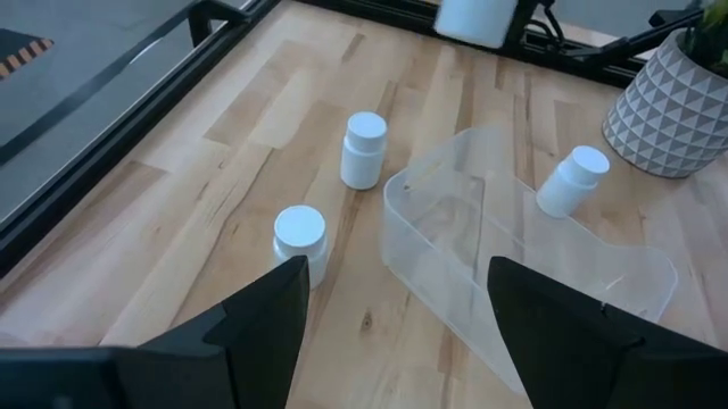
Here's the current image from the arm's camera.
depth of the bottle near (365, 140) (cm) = 34
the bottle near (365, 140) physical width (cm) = 4
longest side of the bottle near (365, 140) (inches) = 3
